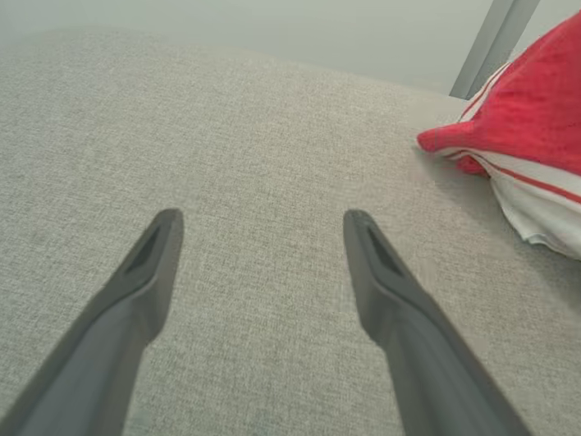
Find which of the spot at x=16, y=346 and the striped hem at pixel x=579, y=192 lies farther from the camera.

the striped hem at pixel x=579, y=192

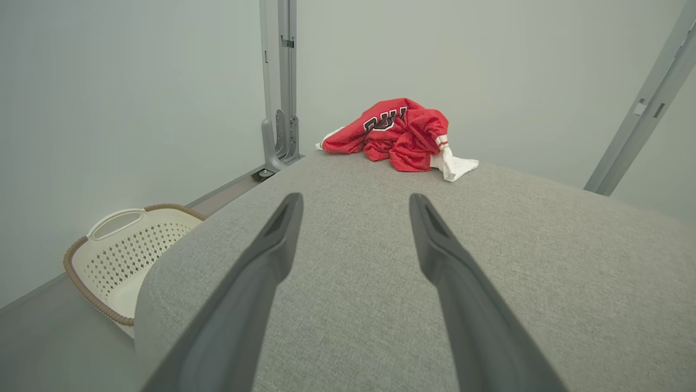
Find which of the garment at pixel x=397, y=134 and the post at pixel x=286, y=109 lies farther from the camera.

the post

